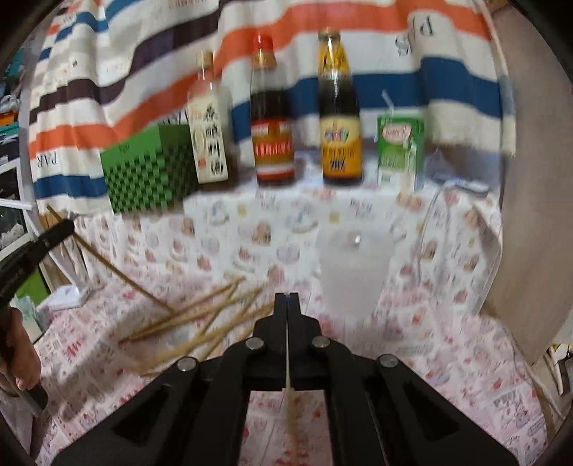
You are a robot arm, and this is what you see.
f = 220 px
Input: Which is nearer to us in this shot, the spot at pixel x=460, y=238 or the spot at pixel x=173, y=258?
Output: The nearer one is the spot at pixel x=460, y=238.
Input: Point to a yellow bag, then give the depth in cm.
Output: This image doesn't seem to have a yellow bag in it.
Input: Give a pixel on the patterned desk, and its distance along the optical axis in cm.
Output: x=447, y=358, 17 cm
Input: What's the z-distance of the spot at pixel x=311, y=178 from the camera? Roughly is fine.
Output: The depth is 35 cm.
